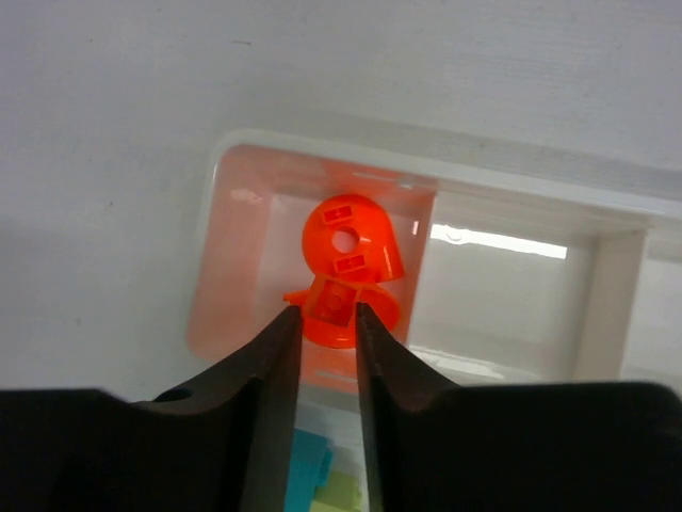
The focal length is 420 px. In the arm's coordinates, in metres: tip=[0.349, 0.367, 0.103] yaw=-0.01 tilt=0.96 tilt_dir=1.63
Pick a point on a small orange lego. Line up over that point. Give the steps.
Small orange lego: at (333, 302)
Going straight down, the gripper lands at: (341, 309)
Offset right in the image ~ -0.004 m
Offset up in the image ~ 0.003 m
Image right, in the arm's axes = (cos(yaw), sin(yaw)) = (cos(-0.01), sin(-0.01)) = (1.000, -0.010)
Image up, in the arm's axes = (-sin(yaw), cos(yaw)) = (0.010, 1.000)
Move = offset right * image right + offset up * image up = -0.004 * (1.000, -0.010) + 0.003 * (0.010, 1.000) = (-0.004, 0.003) m
New position = tip + move = (0.349, 0.367) + (-0.004, 0.003) = (0.345, 0.370) m
Length of the move = sqrt((-0.004)**2 + 0.003**2) = 0.005 m
Lined up before moving (within 0.02 m)? 0.005 < 0.02, so yes
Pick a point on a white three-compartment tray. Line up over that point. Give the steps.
White three-compartment tray: at (533, 192)
Going straight down, the gripper lands at: (341, 309)
Offset right in the image ~ 0.075 m
Offset up in the image ~ 0.043 m
Image right, in the arm's axes = (cos(yaw), sin(yaw)) = (cos(-0.01), sin(-0.01)) = (1.000, -0.010)
Image up, in the arm's axes = (-sin(yaw), cos(yaw)) = (0.010, 1.000)
Move = offset right * image right + offset up * image up = 0.075 * (1.000, -0.010) + 0.043 * (0.010, 1.000) = (0.075, 0.042) m
New position = tip + move = (0.349, 0.367) + (0.075, 0.042) = (0.424, 0.409) m
Length of the move = sqrt(0.075**2 + 0.042**2) = 0.086 m
Lined up before moving (within 0.02 m)? 0.086 >= 0.02, so no
